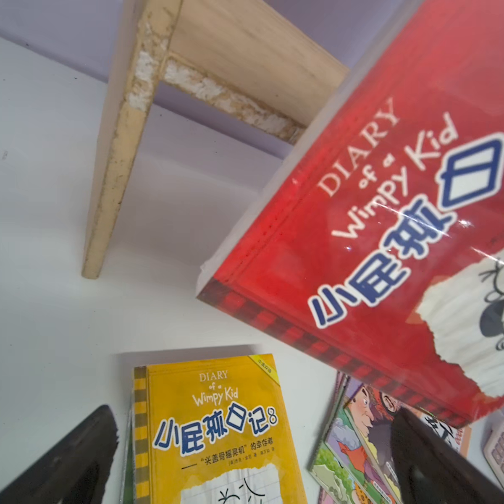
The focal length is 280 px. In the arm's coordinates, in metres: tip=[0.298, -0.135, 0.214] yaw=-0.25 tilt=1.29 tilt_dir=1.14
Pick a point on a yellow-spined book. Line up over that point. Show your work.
Yellow-spined book: pixel (213, 443)
Going straight down, the gripper lands at: (122, 488)
Offset right in the image ≈ 0.060 m
Offset up in the image ≈ 0.030 m
Image right, in the arm's axes = (cos(yaw), sin(yaw)) = (cos(-0.25), sin(-0.25)) = (0.969, -0.247)
Image up, in the arm's axes = (-sin(yaw), cos(yaw)) = (0.247, 0.969)
Move = offset right × image right + offset up × image up = 0.060 × (0.969, -0.247) + 0.030 × (0.247, 0.969) = (0.066, 0.014) m
Target = tip + move = (0.298, -0.135) + (0.066, 0.014) = (0.364, -0.121) m
Distance to move = √(0.066² + 0.014²) = 0.067 m
Lined up before moving (within 0.02 m)? 0.067 ≥ 0.02, so no
